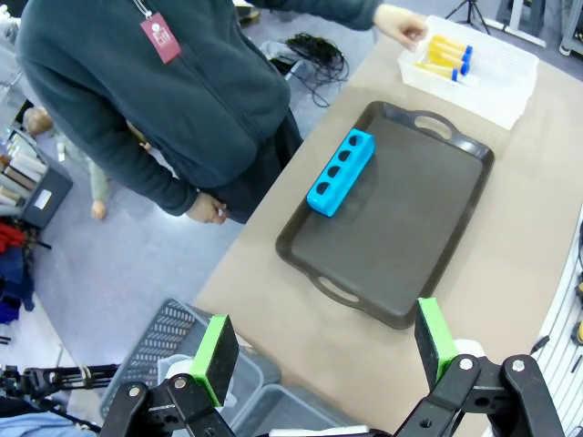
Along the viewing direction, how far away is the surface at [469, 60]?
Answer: 0.64 metres
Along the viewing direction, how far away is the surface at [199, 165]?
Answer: 0.69 metres
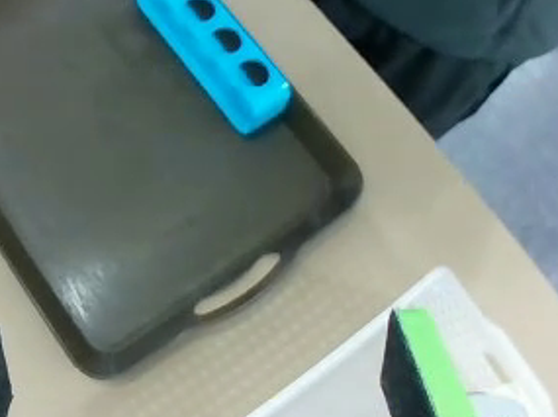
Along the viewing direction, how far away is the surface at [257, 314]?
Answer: 0.59 metres
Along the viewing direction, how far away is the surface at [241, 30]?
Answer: 0.59 metres
